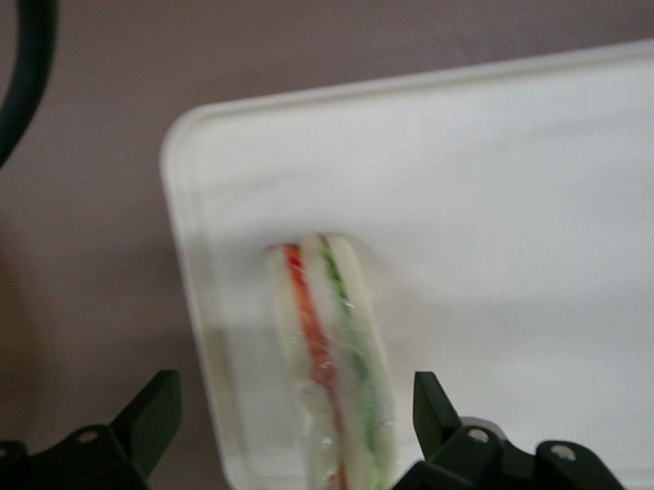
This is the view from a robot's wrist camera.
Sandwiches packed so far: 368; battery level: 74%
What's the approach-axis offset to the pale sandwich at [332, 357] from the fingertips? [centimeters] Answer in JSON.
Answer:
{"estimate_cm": 2.6}
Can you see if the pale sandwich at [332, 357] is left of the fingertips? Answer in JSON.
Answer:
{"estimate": false}
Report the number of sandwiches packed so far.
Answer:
So far, 368 sandwiches have been packed.
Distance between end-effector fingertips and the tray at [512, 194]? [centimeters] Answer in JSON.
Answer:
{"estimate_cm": 15.2}
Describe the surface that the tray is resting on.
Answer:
The tray is on a plain, brownish surface.
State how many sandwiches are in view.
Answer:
There is one sandwich in view.
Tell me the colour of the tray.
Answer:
The tray is white.
